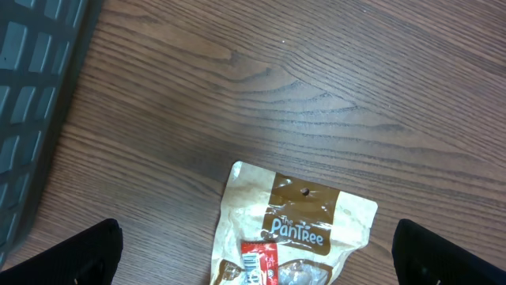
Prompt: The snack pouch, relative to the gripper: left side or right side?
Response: right

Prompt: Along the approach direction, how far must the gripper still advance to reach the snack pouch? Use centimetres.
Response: 12.2

